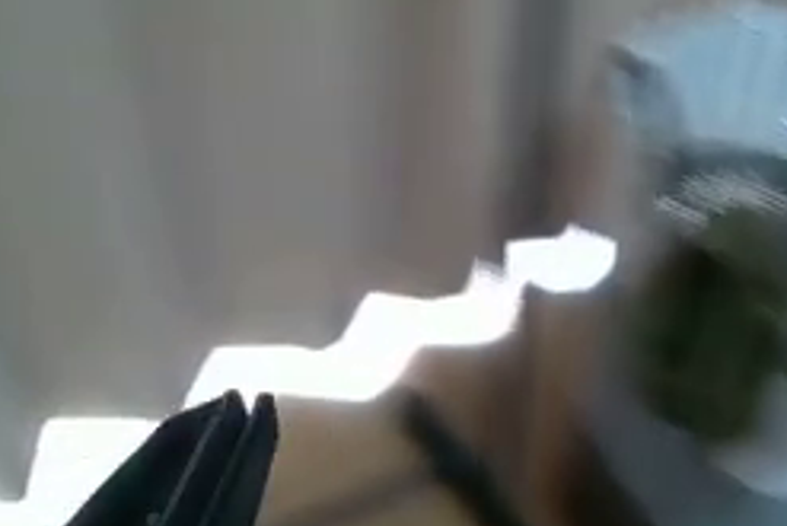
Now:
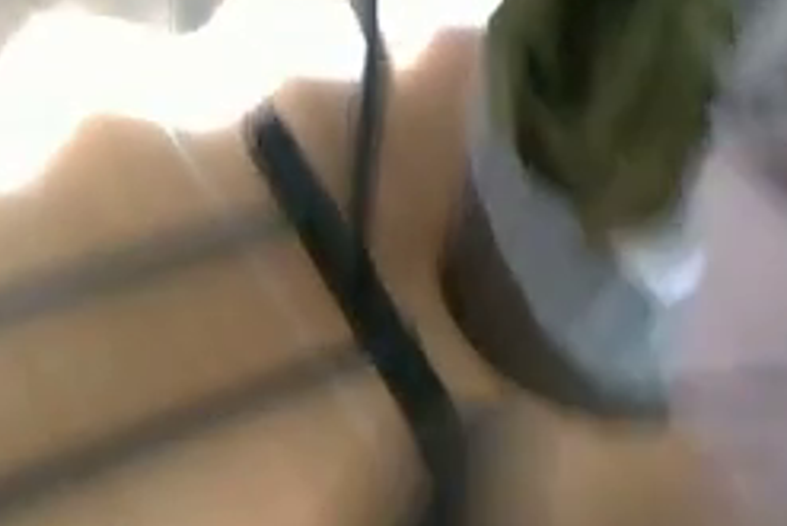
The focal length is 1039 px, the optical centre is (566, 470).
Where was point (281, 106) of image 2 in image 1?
[417, 377]
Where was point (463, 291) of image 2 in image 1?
[585, 519]
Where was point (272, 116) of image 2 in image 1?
[409, 387]
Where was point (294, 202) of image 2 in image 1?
[438, 454]
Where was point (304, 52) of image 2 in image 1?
[429, 336]
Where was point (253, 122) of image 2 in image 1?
[397, 396]
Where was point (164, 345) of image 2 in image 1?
out of view
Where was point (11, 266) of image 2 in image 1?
out of view
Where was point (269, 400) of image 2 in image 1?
out of view
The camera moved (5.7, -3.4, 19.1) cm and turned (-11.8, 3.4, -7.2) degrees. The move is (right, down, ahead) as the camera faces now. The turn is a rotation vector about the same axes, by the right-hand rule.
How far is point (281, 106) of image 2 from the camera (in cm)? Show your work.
Same point in image 1: (417, 377)
Lens distortion: small
With the camera's turn undone = (417, 377) rotated by (11.8, -3.4, 7.2) degrees = (373, 129)
Disparity in x = 373 - 281 = 92 px
Pixels from centre = 373 - 566 = -193 px
Depth = (focal length * move right - pixels from centre * move ahead) / disparity = (1039 * 5.7 - (-193) * 19.1) / 92 = (5922.3 - (-3686.3)) / 92 = 9608.6 / 92 = 104.4 cm
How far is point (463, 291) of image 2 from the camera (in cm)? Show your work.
Same point in image 1: (585, 519)
Lens distortion: small
With the camera's turn undone = (585, 519) rotated by (11.8, -3.4, 7.2) degrees = (530, 302)
Disparity in x = 530 - 463 = 67 px
Pixels from centre = 530 - 566 = -36 px
Depth = (focal length * move right - pixels from centre * move ahead) / disparity = (1039 * 5.7 - (-36) * 19.1) / 67 = (5922.3 - (-687.6)) / 67 = 6609.9 / 67 = 98.7 cm
